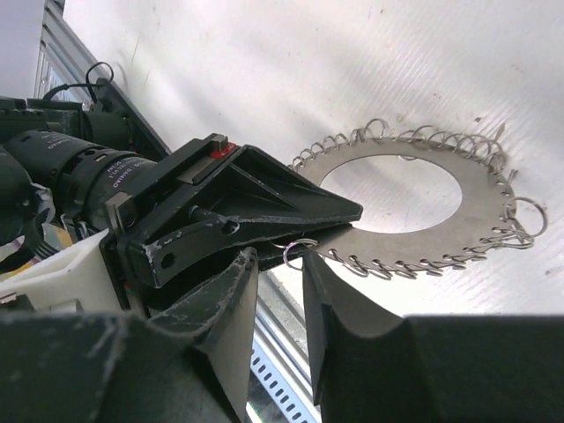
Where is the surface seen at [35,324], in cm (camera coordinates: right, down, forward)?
(-2.4, 1.1, 3.3)

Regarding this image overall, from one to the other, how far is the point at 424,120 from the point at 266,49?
16.6 centimetres

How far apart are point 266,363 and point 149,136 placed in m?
0.326

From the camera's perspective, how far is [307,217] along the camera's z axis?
0.183 m

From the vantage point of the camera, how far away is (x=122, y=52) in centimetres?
46.7

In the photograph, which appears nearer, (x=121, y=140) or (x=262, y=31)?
(x=262, y=31)

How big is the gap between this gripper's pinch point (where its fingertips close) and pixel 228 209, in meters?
0.048

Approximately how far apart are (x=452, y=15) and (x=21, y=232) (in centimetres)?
29.6

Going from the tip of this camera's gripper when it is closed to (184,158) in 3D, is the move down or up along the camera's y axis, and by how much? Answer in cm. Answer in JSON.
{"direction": "up", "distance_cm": 4.7}

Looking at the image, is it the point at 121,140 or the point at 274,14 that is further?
the point at 121,140

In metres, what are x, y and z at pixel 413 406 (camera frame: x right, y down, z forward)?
(0.012, 0.018, 0.032)

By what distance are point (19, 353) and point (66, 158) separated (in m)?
0.192

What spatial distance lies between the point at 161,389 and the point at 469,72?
266 millimetres

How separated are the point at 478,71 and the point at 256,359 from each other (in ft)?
1.201

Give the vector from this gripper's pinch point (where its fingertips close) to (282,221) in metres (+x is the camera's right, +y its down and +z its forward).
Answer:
(0.001, -0.014, 0.027)

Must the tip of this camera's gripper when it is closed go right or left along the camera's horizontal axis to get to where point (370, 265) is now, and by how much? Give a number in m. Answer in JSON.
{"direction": "right", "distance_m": 0.043}

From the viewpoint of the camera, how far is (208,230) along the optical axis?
156mm

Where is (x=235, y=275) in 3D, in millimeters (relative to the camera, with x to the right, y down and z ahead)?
(-15, 19, 108)

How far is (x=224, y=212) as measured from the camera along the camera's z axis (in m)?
0.180

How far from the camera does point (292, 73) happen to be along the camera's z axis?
315 millimetres

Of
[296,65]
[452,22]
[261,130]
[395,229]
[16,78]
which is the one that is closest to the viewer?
[452,22]

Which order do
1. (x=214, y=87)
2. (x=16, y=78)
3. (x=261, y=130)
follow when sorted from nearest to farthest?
(x=261, y=130) → (x=214, y=87) → (x=16, y=78)

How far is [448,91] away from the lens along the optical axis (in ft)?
0.792

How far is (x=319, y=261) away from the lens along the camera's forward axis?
124mm

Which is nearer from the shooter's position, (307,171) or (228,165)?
(228,165)

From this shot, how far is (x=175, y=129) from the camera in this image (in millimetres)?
426

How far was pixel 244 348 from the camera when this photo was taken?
0.284 ft
